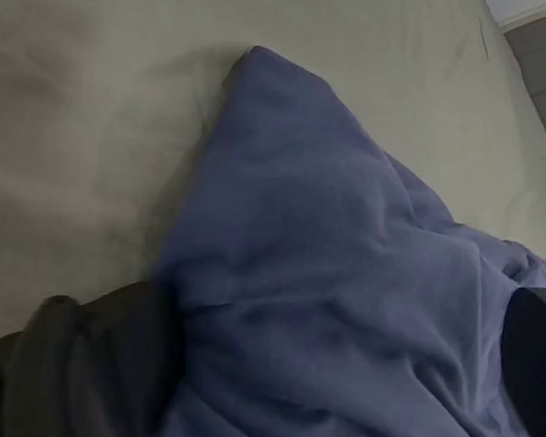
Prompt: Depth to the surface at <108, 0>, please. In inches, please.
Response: 4.0 inches

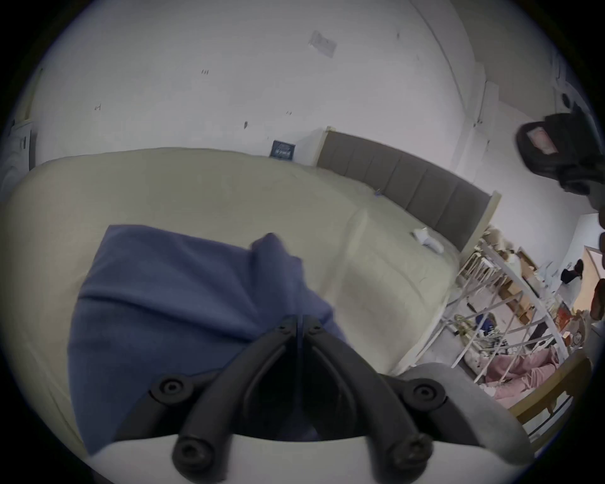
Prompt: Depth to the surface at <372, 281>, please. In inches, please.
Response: 10.6 inches

